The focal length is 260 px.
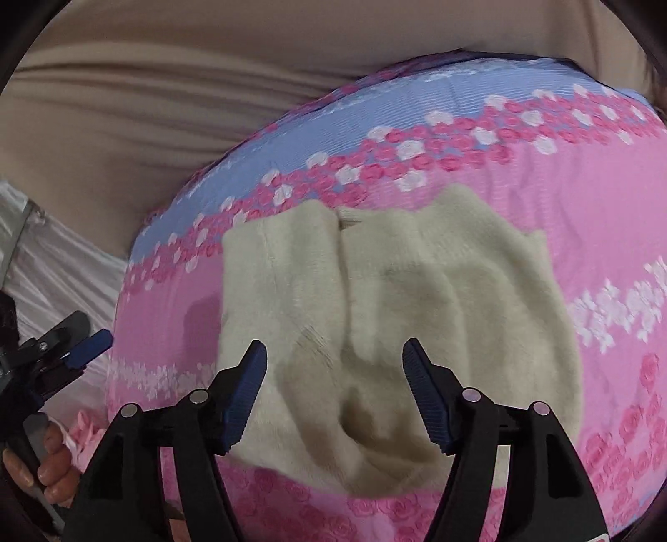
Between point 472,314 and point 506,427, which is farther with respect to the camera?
point 472,314

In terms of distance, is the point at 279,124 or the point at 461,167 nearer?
the point at 461,167

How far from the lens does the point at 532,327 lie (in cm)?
14.4

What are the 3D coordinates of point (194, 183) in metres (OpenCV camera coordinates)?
(-0.368, -0.260, 0.570)

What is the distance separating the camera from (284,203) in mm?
354

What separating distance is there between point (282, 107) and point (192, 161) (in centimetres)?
26.4

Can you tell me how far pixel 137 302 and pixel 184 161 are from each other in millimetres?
362

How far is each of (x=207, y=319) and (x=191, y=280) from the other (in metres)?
0.102

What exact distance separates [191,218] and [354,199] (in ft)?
1.272

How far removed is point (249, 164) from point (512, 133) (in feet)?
1.491

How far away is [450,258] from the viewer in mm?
191

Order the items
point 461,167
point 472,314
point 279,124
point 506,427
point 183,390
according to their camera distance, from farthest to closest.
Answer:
1. point 279,124
2. point 183,390
3. point 461,167
4. point 472,314
5. point 506,427

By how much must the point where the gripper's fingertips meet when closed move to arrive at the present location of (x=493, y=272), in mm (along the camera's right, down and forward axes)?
(120, -44, 41)

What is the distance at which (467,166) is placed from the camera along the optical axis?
24.2 cm

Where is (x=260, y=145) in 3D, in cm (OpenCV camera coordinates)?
(-15.5, -28.7, 46.9)

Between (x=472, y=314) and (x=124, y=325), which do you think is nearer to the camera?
(x=472, y=314)

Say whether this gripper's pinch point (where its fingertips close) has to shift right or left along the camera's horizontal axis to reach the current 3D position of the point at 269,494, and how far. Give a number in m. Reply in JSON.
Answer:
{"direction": "left", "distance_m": 0.071}

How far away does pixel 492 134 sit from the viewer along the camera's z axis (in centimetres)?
23.8

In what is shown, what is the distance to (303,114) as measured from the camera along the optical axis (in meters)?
0.440

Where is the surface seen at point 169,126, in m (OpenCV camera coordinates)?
(-0.355, -0.337, 0.397)

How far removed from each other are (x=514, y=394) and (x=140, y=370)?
0.582 meters

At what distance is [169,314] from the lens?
1.296 ft

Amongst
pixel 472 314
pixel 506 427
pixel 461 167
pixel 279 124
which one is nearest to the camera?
pixel 506 427

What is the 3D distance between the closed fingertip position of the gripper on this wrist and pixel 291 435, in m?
0.076

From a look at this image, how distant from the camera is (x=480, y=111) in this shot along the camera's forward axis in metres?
0.254

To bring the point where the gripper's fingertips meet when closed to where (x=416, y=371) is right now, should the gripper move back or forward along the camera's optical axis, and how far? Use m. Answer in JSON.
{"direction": "back", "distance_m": 0.031}

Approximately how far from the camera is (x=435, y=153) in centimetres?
26.8
